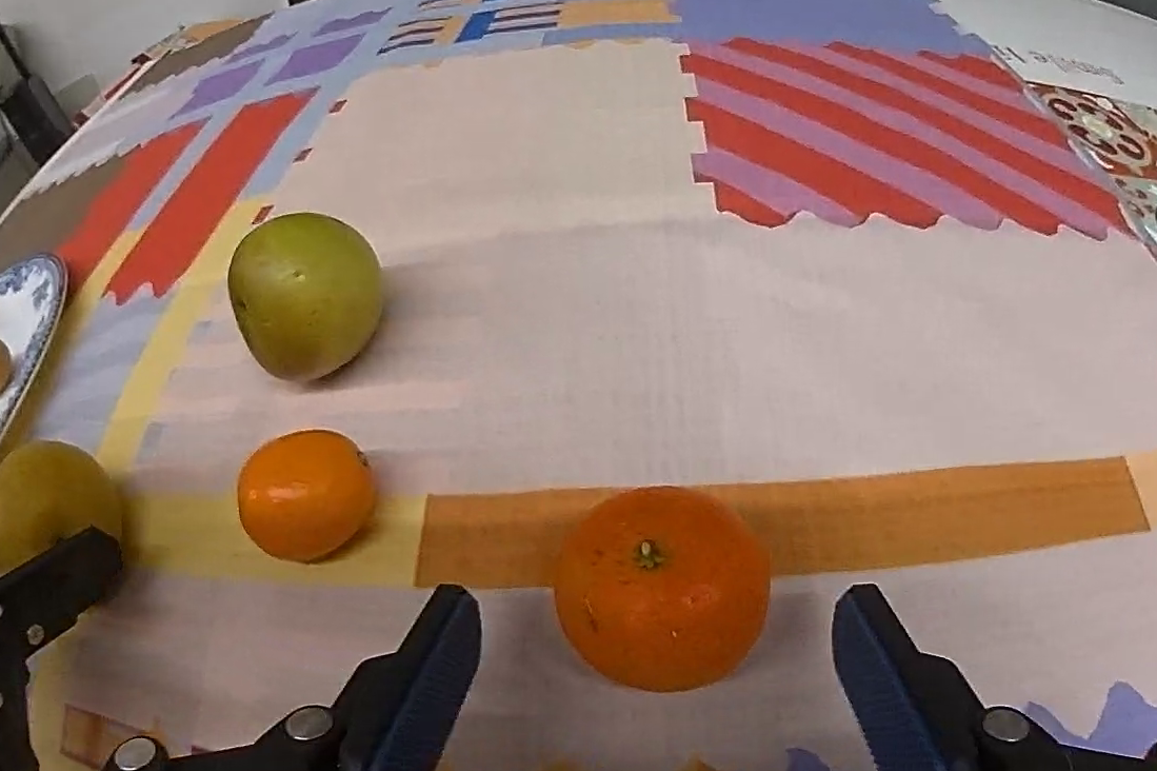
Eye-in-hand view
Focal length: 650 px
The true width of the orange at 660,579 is 1.6 in.
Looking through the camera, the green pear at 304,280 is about 5.9 in away.
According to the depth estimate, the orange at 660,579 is 4.3 in from the camera.
